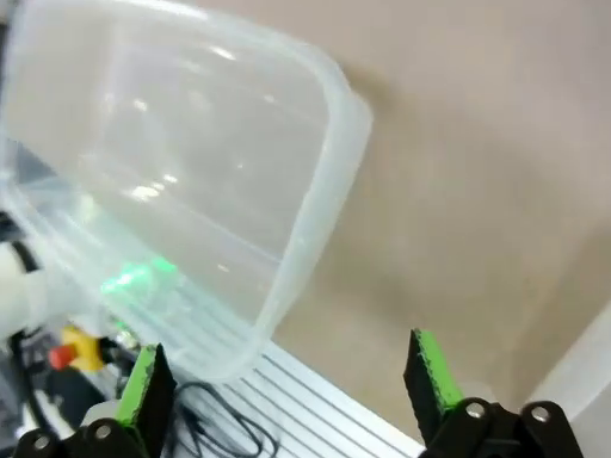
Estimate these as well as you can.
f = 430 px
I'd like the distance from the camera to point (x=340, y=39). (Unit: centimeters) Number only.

27.5

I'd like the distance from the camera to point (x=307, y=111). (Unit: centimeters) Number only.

29.5

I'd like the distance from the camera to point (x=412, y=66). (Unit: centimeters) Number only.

25.7

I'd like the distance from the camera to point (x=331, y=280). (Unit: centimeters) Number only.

31.1

